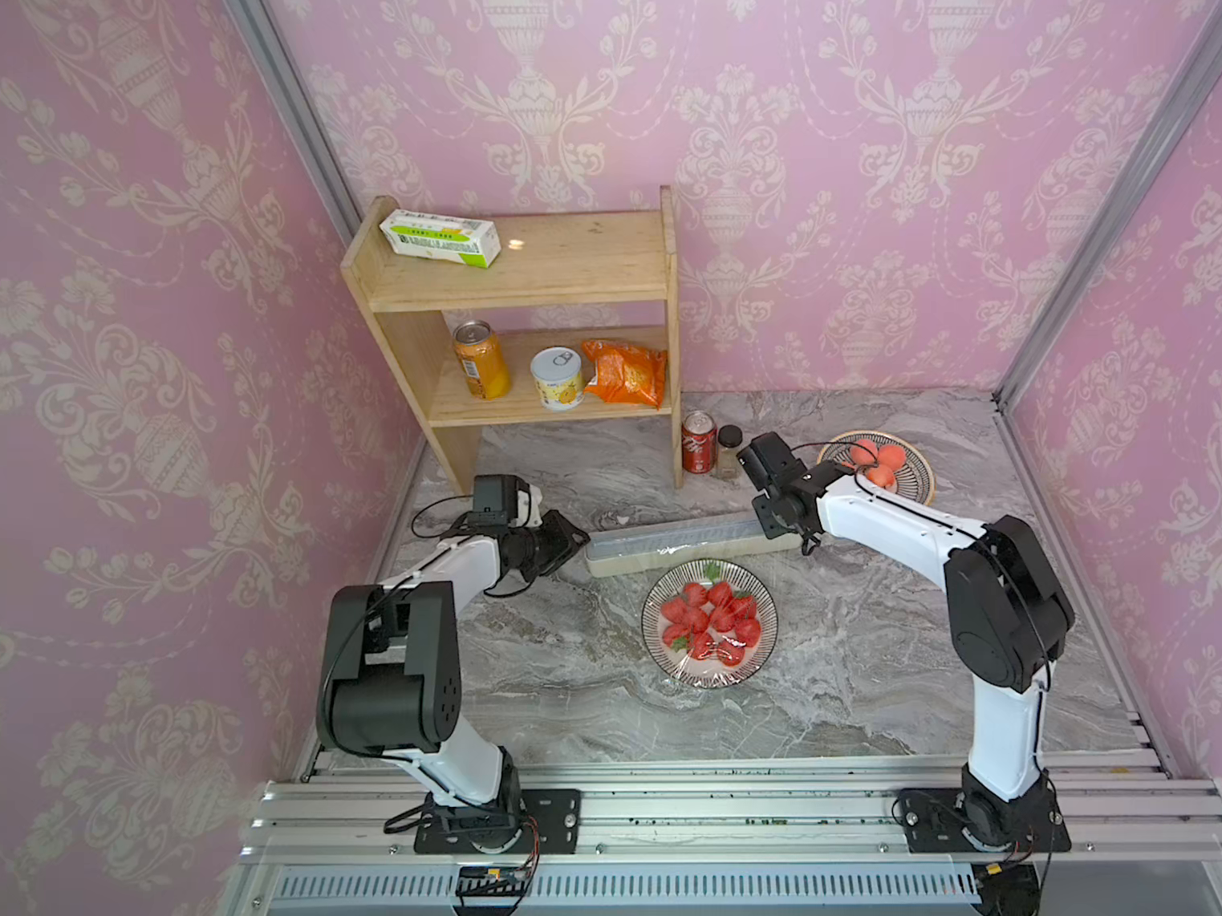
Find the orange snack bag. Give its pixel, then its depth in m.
(623, 374), 0.898 m
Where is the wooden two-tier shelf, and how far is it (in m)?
(406, 297), 0.745 m
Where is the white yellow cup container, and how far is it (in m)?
(559, 375), 0.880 m
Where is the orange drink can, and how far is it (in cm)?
(483, 356), 85.5 cm
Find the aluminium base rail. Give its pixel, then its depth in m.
(839, 825), 0.766 m
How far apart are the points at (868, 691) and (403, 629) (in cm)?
64.0
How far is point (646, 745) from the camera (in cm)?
81.6
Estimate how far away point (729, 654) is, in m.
0.84
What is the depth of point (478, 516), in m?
0.76
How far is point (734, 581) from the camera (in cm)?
94.4
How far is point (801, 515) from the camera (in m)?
0.70
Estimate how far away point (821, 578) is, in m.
0.97
